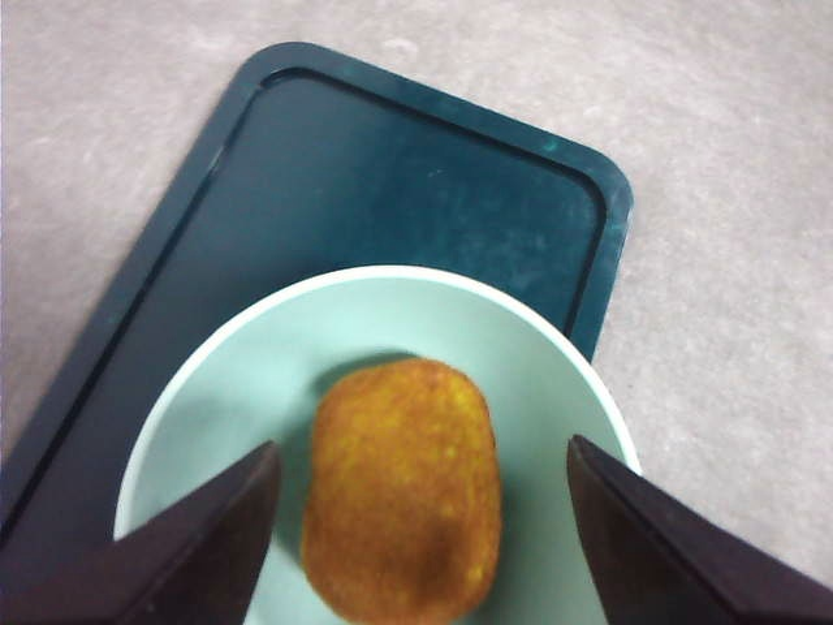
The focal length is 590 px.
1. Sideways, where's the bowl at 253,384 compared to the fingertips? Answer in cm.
4.9 cm left
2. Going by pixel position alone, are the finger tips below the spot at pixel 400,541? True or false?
false
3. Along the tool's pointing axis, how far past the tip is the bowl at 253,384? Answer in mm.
approx. 42 mm
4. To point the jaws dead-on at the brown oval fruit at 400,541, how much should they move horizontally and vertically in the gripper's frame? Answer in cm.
0.7 cm left and 3.4 cm down
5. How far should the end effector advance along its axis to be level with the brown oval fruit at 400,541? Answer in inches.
approx. 0.5 in
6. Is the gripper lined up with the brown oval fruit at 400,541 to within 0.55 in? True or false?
false
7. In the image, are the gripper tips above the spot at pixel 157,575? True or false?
true
